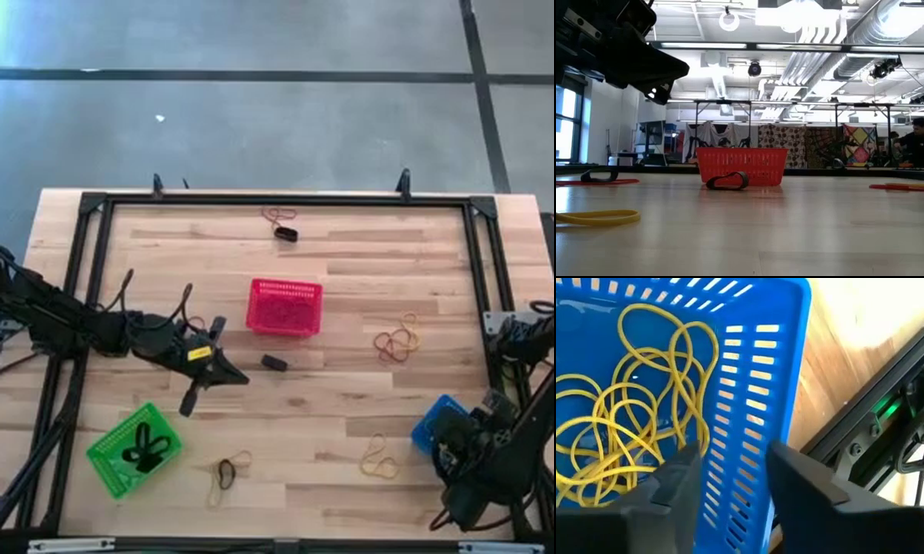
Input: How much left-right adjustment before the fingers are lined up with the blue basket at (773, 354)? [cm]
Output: right by 1.6
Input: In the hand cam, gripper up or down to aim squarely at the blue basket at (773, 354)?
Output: up
